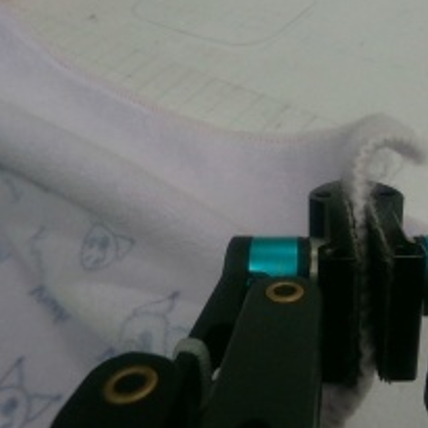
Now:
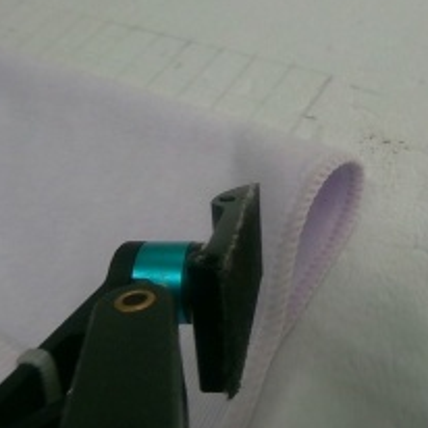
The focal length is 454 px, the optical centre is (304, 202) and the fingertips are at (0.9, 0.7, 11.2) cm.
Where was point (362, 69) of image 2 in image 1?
out of view
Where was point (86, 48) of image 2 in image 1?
[195, 101]
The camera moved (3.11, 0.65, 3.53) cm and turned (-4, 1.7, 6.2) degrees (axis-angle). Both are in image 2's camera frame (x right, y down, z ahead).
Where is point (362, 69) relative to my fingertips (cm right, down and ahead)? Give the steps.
In image 1: out of view, so can't triangulate
Estimated depth ≈ 18.7 cm
Right of the camera = (x − centre x) × depth / focal length = (362 − 304) × 18.7 / 454 = 2.4 cm
Down from the camera = (y − centre y) × depth / focal length = (69 − 202) × 18.7 / 454 = -5.5 cm
From the fingertips = (right, down, depth) − fingertips = (2.4, -5.5, 18.7) − (0.9, 0.7, 11.2) = (1.5, -6.2, 7.5) cm
Between the fingers? no
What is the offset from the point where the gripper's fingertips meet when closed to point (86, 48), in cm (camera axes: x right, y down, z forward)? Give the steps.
In image 1: (195, 101)
Lens distortion: small
Corrected for the turn = (195, 101) rotated by (4, -1.7, -6.2) degrees = (166, 80)
Disparity in x = 166 − 86 = 80 px
Pixels from centre = 166 − 304 = -138 px
Depth = (focal length × move right − pixels from centre × move ahead) / disparity = (454 × 3.11 − (-138) × 3.53) / 80 = (1411.94 − (-487.14)) / 80 = 1899.08 / 80 = 23.7 cm
Right of the camera ≈ -11.6 cm
Down from the camera ≈ -8.2 cm
From the fingertips = (right, down, depth) − fingertips = (-11.6, -8.2, 23.7) − (0.9, 0.7, 11.2) = (-12.5, -8.9, 12.5) cm
Between the fingers? no
